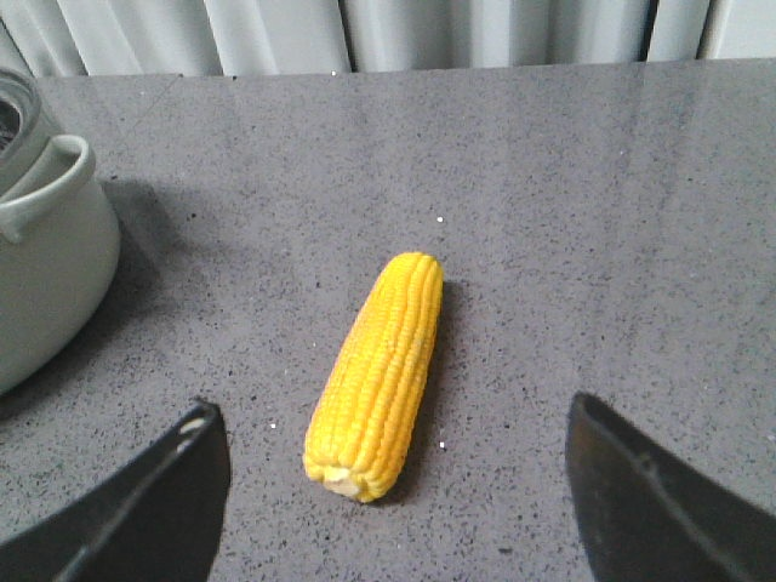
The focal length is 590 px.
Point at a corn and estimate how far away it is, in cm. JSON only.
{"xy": [357, 443], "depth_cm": 27.7}
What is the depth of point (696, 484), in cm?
8.1
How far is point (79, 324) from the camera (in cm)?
39.0
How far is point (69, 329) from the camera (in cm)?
38.1
